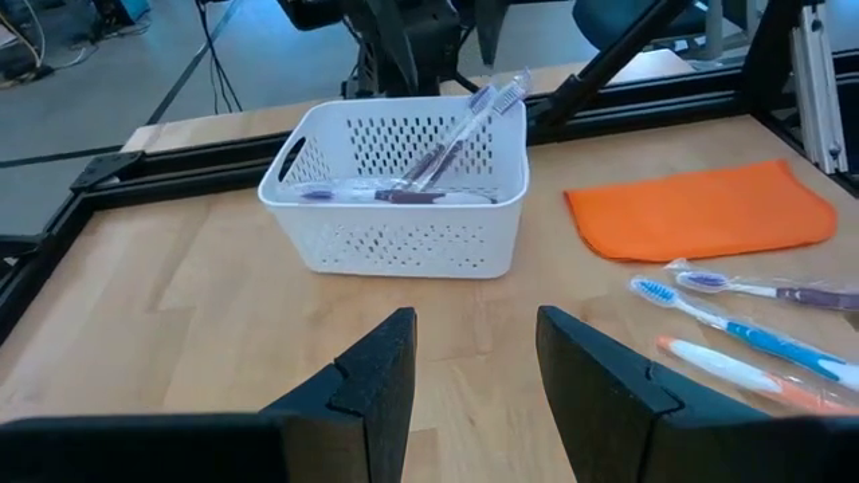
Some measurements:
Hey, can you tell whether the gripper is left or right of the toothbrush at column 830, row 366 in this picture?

Left

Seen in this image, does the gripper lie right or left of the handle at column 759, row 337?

Left

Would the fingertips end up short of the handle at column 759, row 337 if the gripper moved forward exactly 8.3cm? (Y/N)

Y

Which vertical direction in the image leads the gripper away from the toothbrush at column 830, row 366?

Up

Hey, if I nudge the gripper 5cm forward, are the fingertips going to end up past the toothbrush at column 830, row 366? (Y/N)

N

